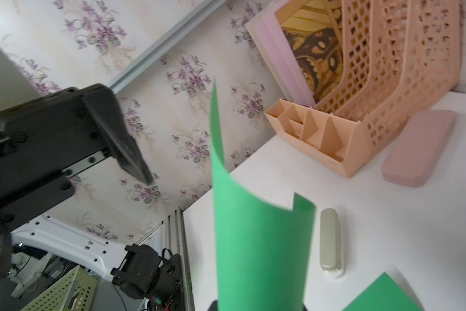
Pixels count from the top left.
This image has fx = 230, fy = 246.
- If the goal is to get the peach file organiser at (382, 69) farther from the photo's vertical midline, should I tap its right or left side?
= left
- Swinging the camera left or right would put the pink case at (417, 149) farther from the centre of view. Which is it?
= left
- Would you be wrong to say the pink case at (417, 149) is in neither the centre nor the left of the picture?
= no
